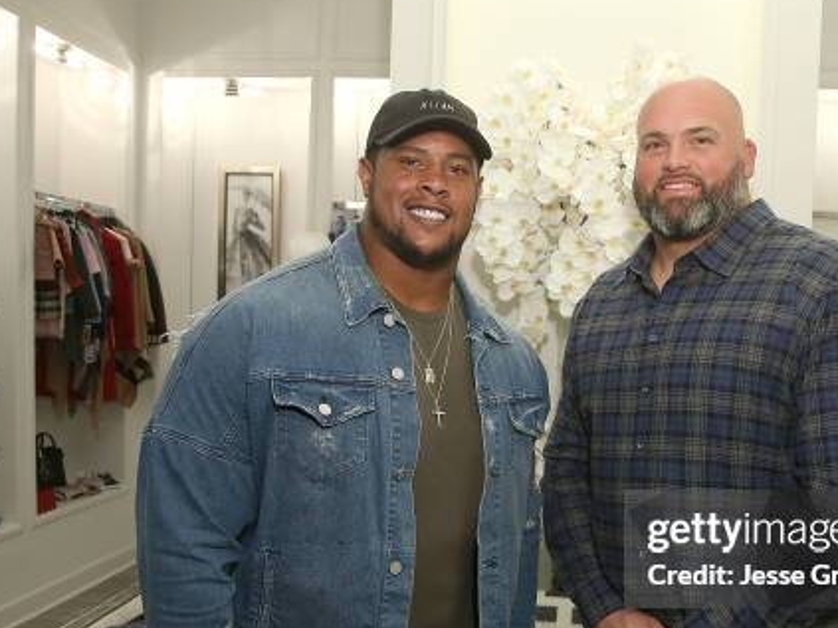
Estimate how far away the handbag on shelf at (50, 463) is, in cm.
507.0
